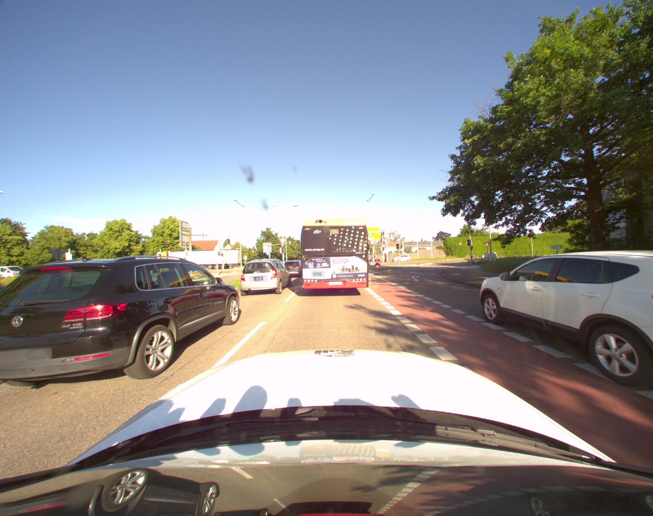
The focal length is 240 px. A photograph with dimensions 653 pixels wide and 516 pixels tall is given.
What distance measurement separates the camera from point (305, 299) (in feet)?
29.5

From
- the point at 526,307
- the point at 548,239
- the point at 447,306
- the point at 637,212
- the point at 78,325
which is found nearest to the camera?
the point at 78,325

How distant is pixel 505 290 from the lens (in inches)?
196

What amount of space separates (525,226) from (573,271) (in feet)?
51.6

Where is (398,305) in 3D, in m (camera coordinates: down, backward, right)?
(1.50, -7.58, 2.08)

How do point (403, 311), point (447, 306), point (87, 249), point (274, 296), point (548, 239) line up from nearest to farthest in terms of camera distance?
point (403, 311) → point (447, 306) → point (274, 296) → point (87, 249) → point (548, 239)

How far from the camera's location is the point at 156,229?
54.3 meters

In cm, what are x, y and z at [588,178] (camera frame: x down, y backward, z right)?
(-363, -1155, 1218)

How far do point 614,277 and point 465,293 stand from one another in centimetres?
739

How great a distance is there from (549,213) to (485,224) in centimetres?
348

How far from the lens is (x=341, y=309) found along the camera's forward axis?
7.15 meters

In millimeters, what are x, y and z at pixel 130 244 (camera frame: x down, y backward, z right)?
(-2751, -55962, -45882)

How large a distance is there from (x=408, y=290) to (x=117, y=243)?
216ft

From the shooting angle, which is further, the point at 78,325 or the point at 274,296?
the point at 274,296

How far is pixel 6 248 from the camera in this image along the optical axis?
177ft

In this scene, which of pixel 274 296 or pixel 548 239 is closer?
pixel 274 296

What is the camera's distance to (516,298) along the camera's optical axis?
4.65 meters

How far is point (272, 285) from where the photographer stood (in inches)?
413

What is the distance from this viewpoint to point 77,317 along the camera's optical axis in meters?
2.73

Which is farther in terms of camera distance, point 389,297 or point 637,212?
point 637,212

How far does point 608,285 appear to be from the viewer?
3077mm

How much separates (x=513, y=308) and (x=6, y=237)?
294ft

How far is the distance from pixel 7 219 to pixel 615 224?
104 meters
